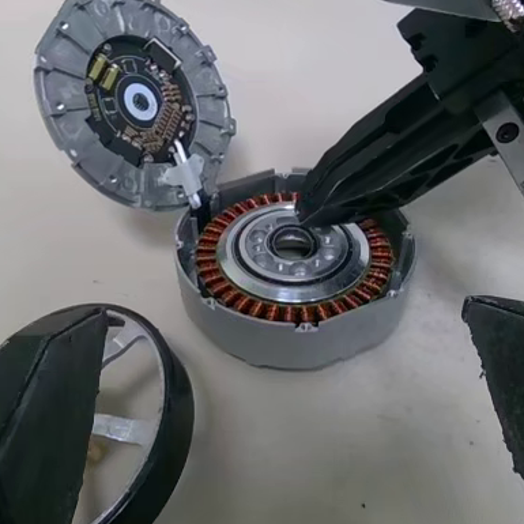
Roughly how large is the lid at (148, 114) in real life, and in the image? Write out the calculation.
Physical size ≈ 8.7 cm
Opposite edges: (56, 17), (214, 184)
Apparent size = √((214 - 56)² + (184 - 17)²) = 230 px
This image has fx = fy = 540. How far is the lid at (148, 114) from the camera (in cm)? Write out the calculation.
Distance from the camera = focal length × physical size / apparent size = 540 × 8.7 / 230 = 20.4 cm
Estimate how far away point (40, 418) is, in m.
0.071
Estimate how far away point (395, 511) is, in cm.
15.6
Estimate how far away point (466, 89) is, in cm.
14.3
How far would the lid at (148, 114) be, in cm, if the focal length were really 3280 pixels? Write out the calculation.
Distance from the camera = focal length × physical size / apparent size = 3280 × 8.7 / 230 = 124.1 cm
